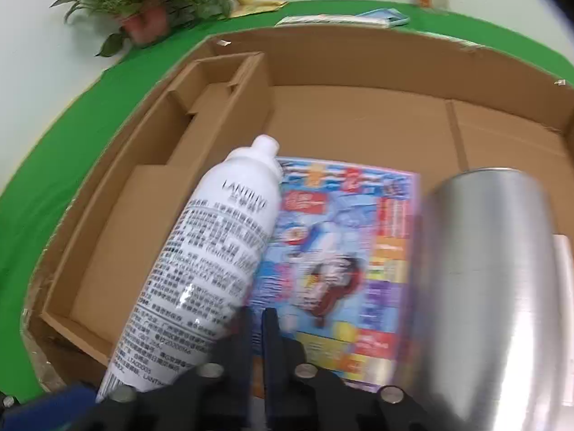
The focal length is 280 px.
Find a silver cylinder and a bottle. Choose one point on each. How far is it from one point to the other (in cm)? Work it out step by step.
Silver cylinder: at (483, 208), depth ≈ 8.4 cm
Bottle: at (198, 282), depth ≈ 11.5 cm
Gap across the image ≈ 12.1 cm
Depth gap = 11.5 − 8.4 = 3.1 cm
Total distance = √(gap across the image² + depth gap²) = √(12.1² + 3.1²) = 12.5 cm
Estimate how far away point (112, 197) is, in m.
0.199
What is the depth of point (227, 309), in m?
0.118
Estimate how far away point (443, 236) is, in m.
0.098
